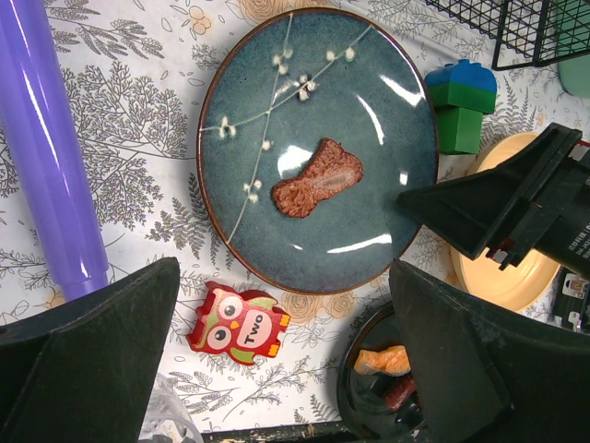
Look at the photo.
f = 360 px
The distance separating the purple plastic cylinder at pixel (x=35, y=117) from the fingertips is 15.2 cm.
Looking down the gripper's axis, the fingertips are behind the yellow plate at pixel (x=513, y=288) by 13.3 cm.
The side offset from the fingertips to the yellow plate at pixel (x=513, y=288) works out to 26.6 cm right.
